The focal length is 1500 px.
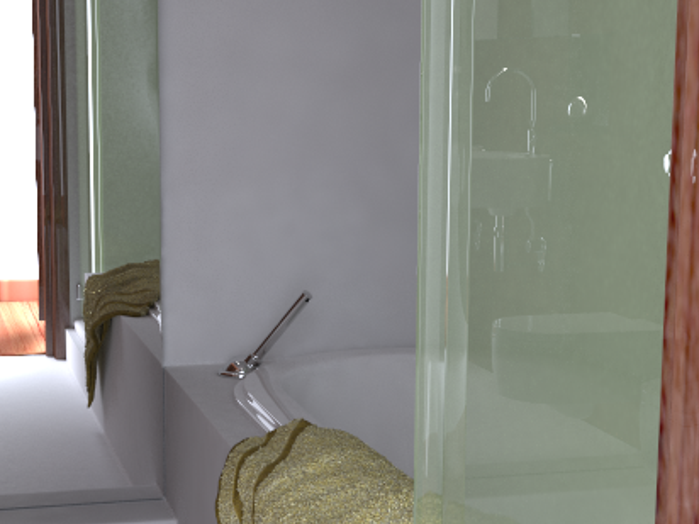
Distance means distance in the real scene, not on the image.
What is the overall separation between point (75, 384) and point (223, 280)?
0.43 meters

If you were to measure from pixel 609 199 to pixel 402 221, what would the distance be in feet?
7.58

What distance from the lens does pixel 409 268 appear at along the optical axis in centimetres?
372

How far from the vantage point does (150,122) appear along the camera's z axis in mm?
3476

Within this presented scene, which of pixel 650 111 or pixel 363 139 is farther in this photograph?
pixel 363 139

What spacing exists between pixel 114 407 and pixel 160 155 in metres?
0.61

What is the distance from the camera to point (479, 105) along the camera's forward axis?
5.60 feet

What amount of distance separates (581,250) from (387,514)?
34.0 inches

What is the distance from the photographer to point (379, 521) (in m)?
2.20

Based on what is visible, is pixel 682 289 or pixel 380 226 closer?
pixel 682 289

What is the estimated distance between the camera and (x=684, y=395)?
3.28ft

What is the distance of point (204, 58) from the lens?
3.51m

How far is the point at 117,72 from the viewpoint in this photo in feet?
11.3

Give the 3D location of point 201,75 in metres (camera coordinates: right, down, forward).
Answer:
(-0.35, -0.43, 3.52)

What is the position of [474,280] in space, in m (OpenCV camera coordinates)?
(0.14, 0.02, 1.73)

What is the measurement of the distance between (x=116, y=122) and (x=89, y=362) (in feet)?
1.84

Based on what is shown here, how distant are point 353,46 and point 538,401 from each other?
2.16 meters

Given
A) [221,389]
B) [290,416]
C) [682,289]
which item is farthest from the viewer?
[221,389]

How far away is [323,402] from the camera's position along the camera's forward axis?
3470 mm

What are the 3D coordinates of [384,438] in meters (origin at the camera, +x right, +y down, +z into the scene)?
(0.08, 0.42, 3.55)

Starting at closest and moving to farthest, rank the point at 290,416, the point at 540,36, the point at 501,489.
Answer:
1. the point at 540,36
2. the point at 501,489
3. the point at 290,416

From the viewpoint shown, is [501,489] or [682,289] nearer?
[682,289]

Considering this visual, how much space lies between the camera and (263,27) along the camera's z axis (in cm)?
355
